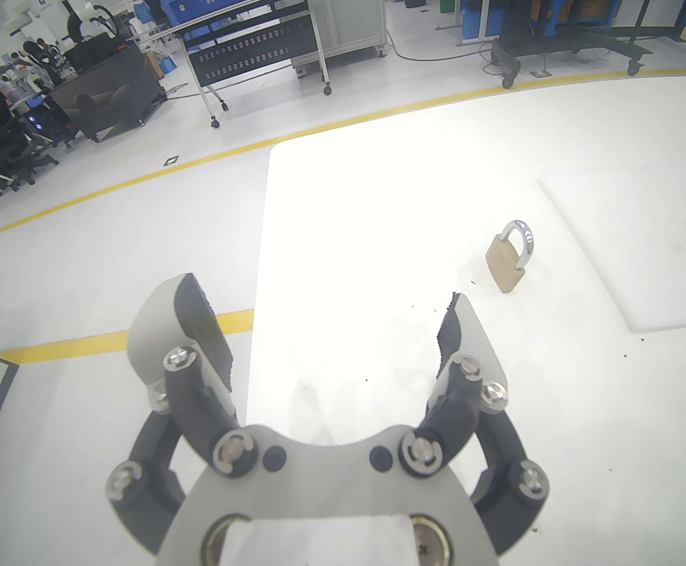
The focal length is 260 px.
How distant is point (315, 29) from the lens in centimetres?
187.9

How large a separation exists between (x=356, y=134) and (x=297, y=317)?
0.323 metres

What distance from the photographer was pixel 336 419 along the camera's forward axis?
0.203 meters

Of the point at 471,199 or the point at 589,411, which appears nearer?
the point at 589,411

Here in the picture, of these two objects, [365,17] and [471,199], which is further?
[365,17]

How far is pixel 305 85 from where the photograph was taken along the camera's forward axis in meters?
2.431

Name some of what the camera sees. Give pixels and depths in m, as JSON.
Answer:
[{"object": "padlock", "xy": [508, 258], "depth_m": 0.213}]

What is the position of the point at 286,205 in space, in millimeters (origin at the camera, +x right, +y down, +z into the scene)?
(-62, -106, 345)

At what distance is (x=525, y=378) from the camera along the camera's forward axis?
19.2 cm

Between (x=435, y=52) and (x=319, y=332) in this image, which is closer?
(x=319, y=332)

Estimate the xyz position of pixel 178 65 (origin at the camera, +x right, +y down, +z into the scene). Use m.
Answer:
(-2.857, -4.055, 4.454)

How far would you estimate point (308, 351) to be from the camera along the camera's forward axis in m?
0.236

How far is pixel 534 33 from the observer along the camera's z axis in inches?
65.61

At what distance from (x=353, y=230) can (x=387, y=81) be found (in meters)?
2.514

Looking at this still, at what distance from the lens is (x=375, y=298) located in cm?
25.0

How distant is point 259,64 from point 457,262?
2.555 metres

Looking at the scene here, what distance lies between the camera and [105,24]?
2.358 m

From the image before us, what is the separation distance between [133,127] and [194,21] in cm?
181.3
